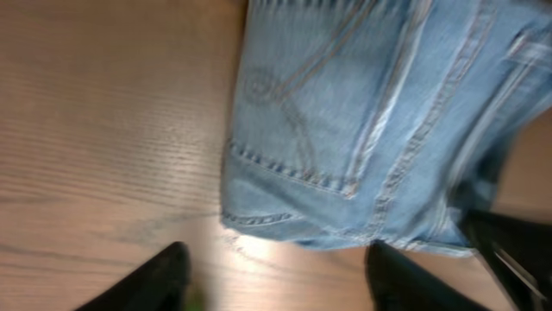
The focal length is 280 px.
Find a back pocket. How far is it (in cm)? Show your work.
Location: (301, 121)
Opposite edges: (239, 74), (389, 98)
Size in pixels = √((389 - 239)² + (98 - 74)²) = 152 px
Real size ≈ 13.0 cm
Depth = focal length × real size / size in pixels = 280 × 13.0 / 152 = 23.9 cm
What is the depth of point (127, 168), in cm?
25.1
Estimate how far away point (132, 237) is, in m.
0.28
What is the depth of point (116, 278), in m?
0.30
